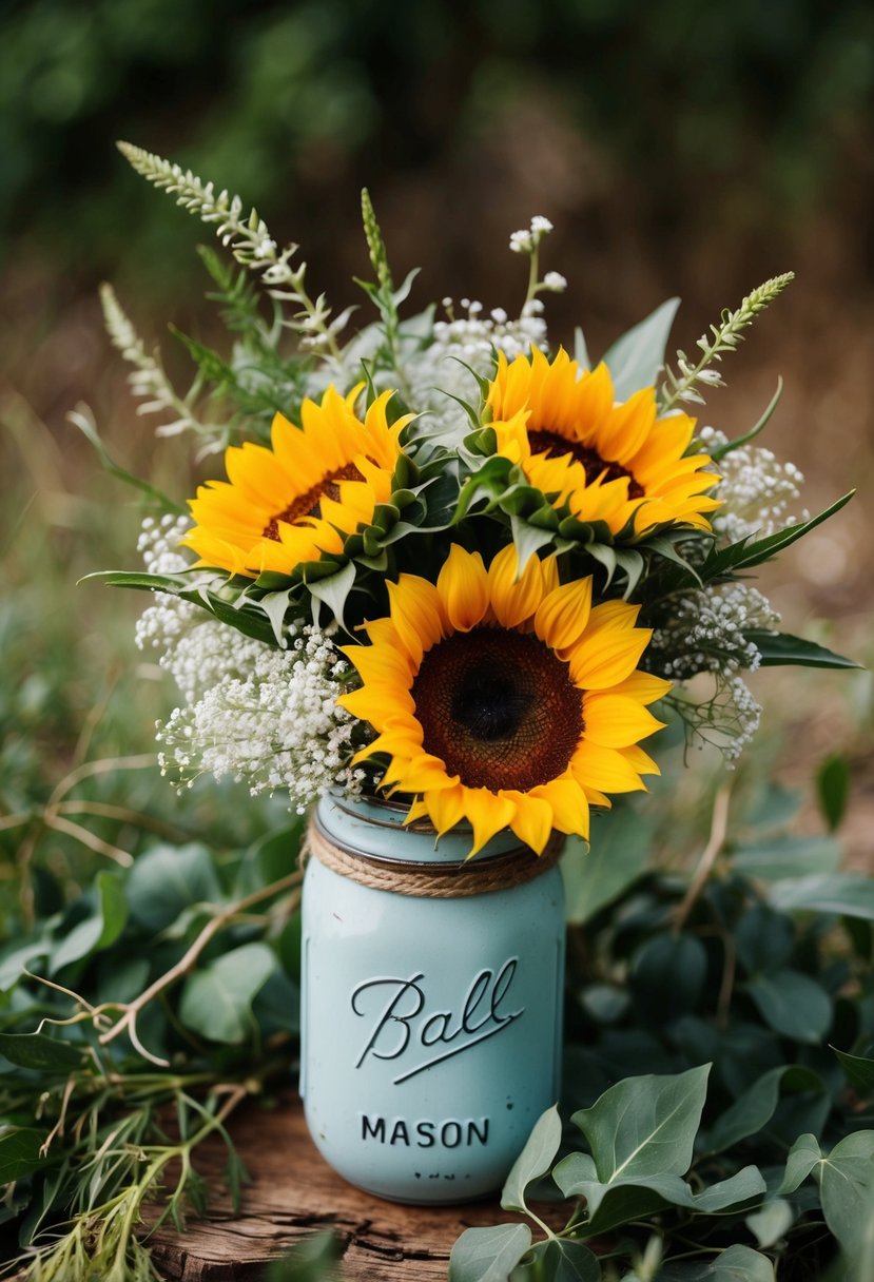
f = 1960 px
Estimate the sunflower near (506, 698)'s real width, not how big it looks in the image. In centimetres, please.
9.9 centimetres
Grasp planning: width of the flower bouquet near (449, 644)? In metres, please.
0.225 metres
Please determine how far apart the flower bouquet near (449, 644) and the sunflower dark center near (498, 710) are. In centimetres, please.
2.6 centimetres
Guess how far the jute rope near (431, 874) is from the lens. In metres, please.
0.632 metres
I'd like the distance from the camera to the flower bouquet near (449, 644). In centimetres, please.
62.3 centimetres
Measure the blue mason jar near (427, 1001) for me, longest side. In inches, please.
5.2 inches
